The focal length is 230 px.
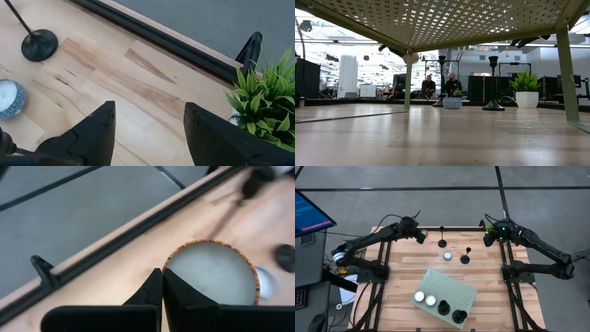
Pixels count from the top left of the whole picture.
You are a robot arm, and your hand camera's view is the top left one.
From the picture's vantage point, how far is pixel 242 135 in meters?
0.075

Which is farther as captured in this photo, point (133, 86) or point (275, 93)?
point (133, 86)

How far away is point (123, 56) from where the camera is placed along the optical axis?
0.392 meters

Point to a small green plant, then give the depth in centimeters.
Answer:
(284, 106), 22.3 centimeters

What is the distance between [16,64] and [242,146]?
41.9cm

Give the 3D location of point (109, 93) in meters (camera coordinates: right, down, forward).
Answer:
(-0.062, 0.016, 0.365)

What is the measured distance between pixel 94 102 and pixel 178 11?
125.4 centimetres

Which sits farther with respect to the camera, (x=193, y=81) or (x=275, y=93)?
(x=193, y=81)

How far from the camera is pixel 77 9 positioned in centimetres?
43.6

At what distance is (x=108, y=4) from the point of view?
0.423 m

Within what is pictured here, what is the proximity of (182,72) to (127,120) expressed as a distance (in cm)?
12.0

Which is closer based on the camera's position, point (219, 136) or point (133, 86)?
point (219, 136)

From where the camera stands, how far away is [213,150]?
79 mm

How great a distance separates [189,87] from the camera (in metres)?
0.367

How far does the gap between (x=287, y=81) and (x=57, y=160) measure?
0.244m

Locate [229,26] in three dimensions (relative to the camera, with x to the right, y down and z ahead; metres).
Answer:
(0.507, -0.353, 1.421)

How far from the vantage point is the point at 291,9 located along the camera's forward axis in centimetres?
146.6

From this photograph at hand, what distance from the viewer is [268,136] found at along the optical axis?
234 mm
